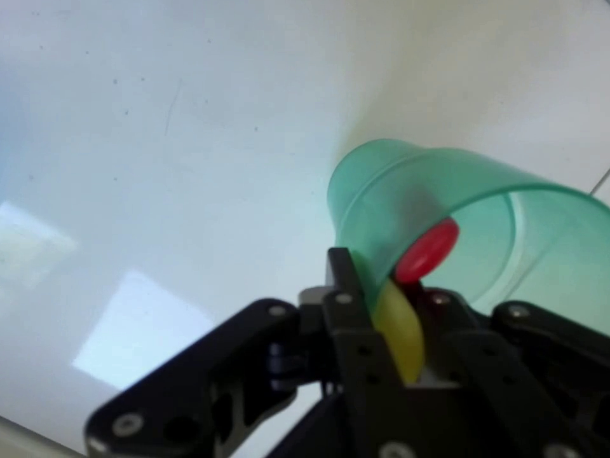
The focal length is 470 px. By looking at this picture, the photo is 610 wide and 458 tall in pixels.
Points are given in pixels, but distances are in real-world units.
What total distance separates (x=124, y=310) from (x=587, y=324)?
24.4 cm

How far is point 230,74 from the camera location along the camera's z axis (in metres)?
0.260

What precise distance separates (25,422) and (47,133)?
0.629 ft

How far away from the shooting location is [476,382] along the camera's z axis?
0.090 metres

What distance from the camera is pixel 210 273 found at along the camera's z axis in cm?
28.9

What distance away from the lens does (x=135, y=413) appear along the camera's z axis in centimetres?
8.4

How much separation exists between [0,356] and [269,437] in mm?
185

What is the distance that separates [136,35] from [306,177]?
0.122m

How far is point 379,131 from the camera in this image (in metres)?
0.283

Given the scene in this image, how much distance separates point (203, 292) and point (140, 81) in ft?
0.428

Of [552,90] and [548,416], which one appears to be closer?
[548,416]

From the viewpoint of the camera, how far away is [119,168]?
0.864ft

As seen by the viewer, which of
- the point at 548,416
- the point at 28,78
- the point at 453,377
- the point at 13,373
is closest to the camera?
the point at 548,416

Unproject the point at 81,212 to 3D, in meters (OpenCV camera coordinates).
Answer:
(-0.132, -0.010, 0.267)

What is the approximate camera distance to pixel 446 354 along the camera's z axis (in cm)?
10.4

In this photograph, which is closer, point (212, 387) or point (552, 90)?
point (212, 387)

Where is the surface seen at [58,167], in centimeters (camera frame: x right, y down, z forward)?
(-14.1, -3.5, 25.8)

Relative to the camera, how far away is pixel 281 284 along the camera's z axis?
299mm

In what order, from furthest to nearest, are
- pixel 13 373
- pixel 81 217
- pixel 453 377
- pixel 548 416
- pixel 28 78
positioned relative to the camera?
pixel 13 373 > pixel 81 217 > pixel 28 78 > pixel 453 377 > pixel 548 416

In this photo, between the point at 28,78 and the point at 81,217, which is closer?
the point at 28,78

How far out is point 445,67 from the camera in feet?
0.922

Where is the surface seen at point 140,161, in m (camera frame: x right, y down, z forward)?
(-0.095, -0.039, 0.264)

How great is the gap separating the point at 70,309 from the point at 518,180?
0.258 metres
